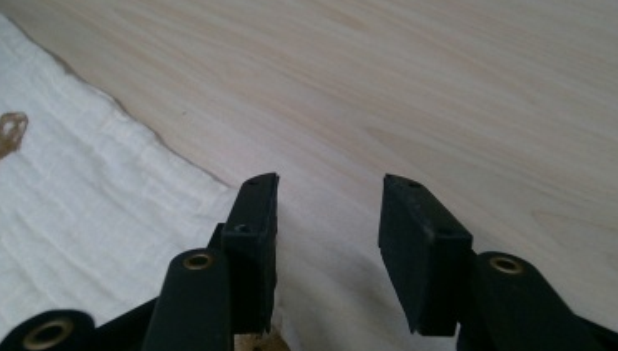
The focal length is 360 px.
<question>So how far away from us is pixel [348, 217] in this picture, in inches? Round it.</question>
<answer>6 inches</answer>
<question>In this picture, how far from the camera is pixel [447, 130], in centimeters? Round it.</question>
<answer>16 centimeters</answer>
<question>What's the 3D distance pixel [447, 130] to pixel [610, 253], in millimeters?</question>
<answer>72 millimeters</answer>
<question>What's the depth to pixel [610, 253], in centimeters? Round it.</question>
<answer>13 centimeters</answer>
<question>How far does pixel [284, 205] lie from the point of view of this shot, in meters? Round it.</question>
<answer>0.15 meters</answer>
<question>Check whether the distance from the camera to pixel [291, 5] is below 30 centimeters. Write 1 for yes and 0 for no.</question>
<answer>1</answer>
